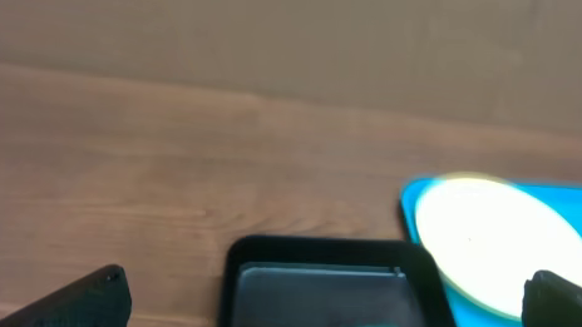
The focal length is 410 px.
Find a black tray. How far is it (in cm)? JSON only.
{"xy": [310, 287], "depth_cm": 37.1}
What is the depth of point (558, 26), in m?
0.580
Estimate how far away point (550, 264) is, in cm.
43.7
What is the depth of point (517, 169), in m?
0.580
